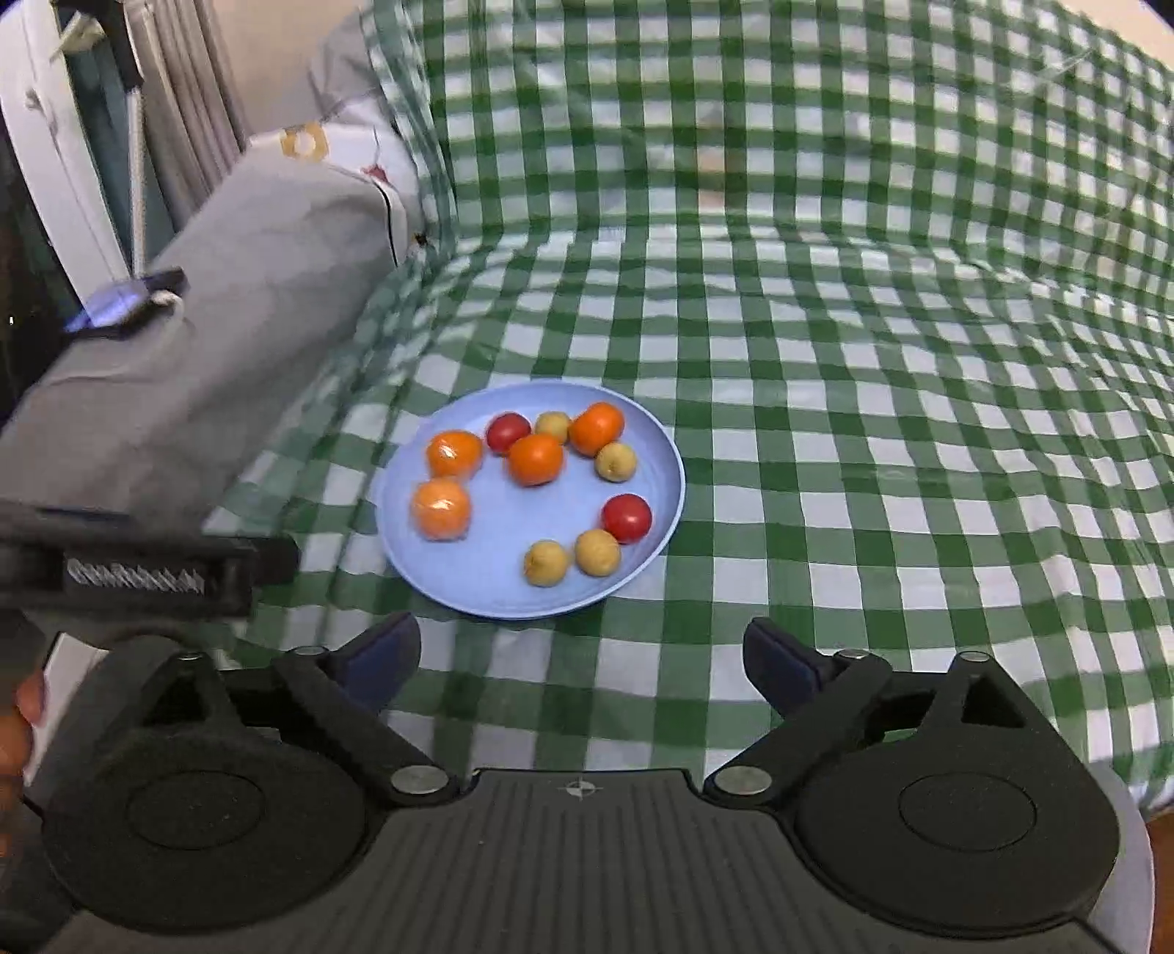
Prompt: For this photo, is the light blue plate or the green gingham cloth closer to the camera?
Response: The light blue plate.

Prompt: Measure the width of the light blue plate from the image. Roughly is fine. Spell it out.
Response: Nineteen centimetres.

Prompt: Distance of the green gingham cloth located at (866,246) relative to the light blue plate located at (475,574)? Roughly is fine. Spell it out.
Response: Fifty-six centimetres.

